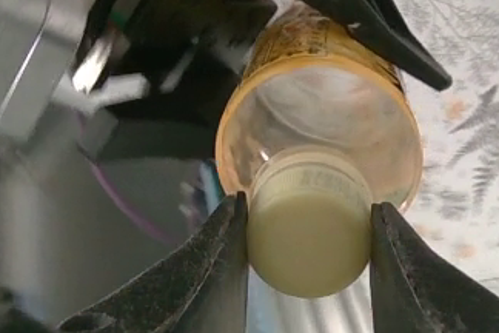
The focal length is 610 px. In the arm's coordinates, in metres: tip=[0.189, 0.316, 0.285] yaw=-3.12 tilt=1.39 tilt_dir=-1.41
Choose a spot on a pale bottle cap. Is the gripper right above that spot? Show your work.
Pale bottle cap: pixel (310, 236)
Spot straight below the gripper: (313, 211)
Gap right in the image ≈ 0.019 m
Gap up in the image ≈ -0.016 m
Image right, in the arm's axes = (cos(yaw), sin(yaw)) = (cos(-3.12), sin(-3.12)) = (-1.000, -0.022)
Image up, in the arm's axes = (-sin(yaw), cos(yaw)) = (0.022, -1.000)
Move = gap right × image right + gap up × image up = 0.019 × (-1.000, -0.022) + (-0.016) × (0.022, -1.000) = (-0.019, 0.016) m
Goal = tip + move = (0.189, 0.316) + (-0.019, 0.016) = (0.170, 0.332) m
Length of the move = √((-0.019)² + 0.016²) = 0.025 m
Lined up (within 0.02 m)? 0.025 ≥ 0.02, so no
